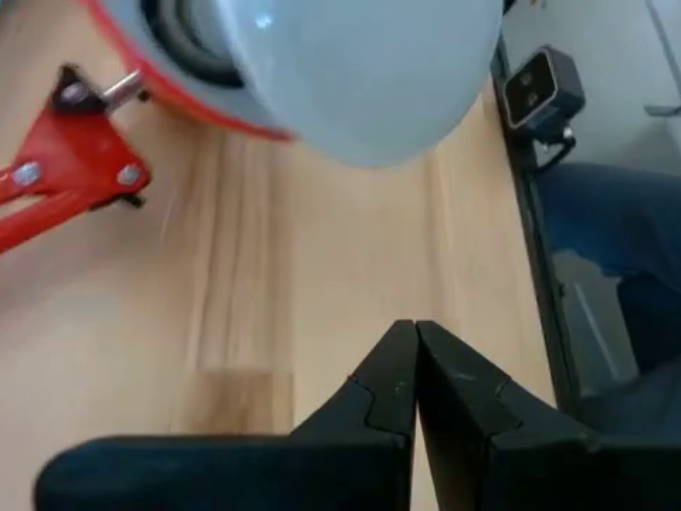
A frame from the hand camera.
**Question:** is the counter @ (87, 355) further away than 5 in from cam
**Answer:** yep

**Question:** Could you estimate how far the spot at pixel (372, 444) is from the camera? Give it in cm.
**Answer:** 3.3 cm

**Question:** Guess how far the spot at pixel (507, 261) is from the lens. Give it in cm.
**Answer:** 28.1 cm

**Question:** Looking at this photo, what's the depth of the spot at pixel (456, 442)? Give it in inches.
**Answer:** 2.8 in

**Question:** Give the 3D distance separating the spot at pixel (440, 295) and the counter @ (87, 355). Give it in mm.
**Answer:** 170 mm

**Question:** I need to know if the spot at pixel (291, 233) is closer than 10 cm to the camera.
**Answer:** nope

